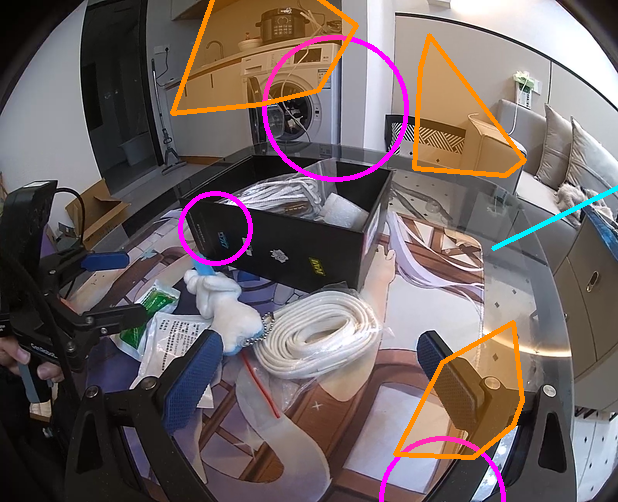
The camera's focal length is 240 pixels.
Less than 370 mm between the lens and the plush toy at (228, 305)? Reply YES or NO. YES
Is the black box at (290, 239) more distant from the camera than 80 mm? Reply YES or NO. YES
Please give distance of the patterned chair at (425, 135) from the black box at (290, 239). 1554 mm
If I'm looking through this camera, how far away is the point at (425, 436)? 112 mm
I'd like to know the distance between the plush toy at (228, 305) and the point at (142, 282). 148 mm
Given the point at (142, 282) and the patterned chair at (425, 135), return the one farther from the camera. the patterned chair at (425, 135)
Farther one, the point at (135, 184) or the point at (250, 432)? the point at (135, 184)
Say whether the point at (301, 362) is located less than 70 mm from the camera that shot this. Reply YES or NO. NO
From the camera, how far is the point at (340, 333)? 147 mm
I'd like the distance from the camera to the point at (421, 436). 113 mm
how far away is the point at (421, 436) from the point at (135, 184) 2547 mm
